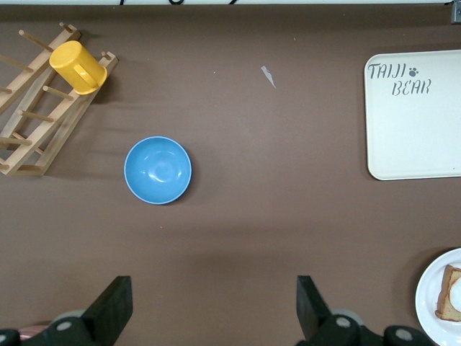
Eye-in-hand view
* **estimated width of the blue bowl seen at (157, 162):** 13.4 cm
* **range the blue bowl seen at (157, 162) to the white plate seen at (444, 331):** 68.9 cm
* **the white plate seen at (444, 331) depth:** 57.3 cm
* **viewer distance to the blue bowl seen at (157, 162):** 58.5 cm
